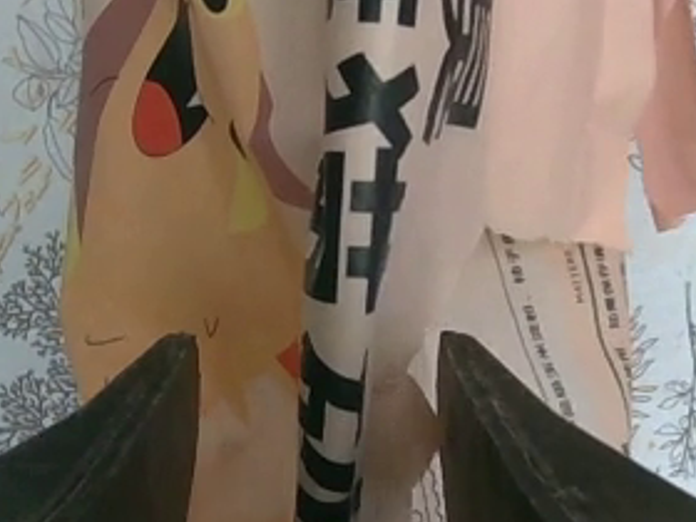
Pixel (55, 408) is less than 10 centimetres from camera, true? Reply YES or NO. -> NO
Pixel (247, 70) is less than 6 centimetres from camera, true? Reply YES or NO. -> NO
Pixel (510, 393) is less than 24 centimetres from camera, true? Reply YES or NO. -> YES
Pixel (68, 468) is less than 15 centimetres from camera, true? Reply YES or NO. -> YES
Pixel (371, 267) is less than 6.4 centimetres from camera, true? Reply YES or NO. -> NO
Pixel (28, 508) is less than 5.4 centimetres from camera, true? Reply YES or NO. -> NO
